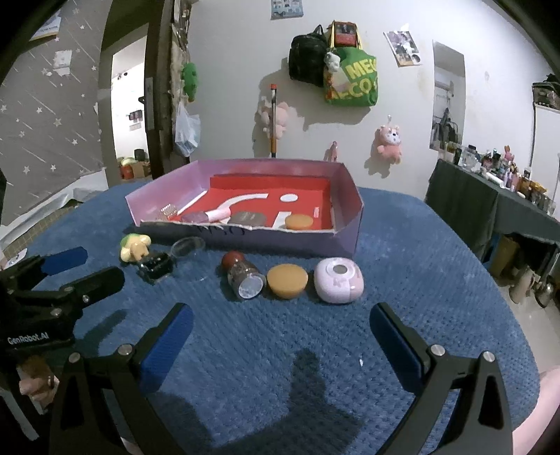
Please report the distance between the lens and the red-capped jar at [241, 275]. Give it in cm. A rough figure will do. 18 cm
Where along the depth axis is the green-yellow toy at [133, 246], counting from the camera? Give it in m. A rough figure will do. 0.22 m
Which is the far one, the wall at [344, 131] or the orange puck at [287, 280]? The wall
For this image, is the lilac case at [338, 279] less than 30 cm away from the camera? Yes
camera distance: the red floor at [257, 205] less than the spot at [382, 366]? No
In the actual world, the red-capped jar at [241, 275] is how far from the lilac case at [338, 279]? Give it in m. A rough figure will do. 0.08 m
